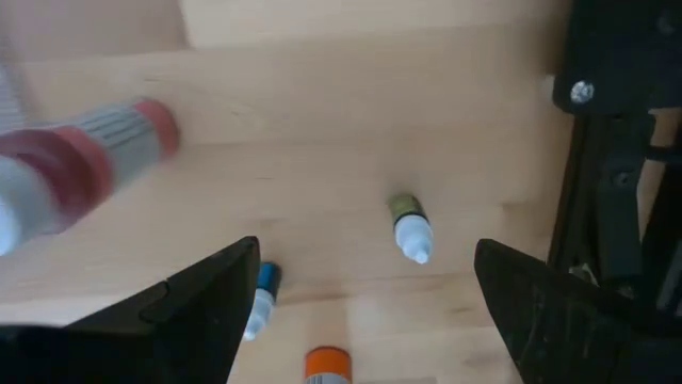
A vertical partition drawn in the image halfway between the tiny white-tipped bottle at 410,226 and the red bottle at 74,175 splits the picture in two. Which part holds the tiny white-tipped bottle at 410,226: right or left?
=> right
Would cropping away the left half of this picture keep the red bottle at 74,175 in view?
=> no
